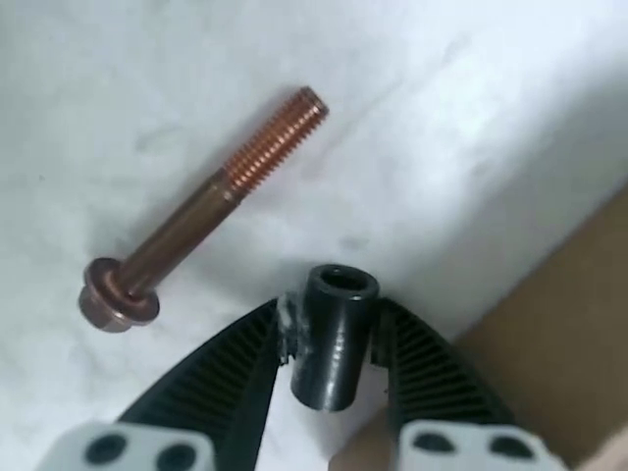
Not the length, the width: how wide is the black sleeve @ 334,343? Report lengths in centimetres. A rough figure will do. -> 2 centimetres
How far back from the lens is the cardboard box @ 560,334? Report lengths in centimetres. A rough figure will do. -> The camera is 9 centimetres from the cardboard box @ 560,334.
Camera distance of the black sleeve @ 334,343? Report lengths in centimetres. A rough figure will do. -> Roughly 11 centimetres from the viewpoint.
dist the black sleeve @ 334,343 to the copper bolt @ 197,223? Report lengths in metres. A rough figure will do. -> Around 0.04 metres.
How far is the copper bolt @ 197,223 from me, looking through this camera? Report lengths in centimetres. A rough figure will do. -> 10 centimetres from the camera.
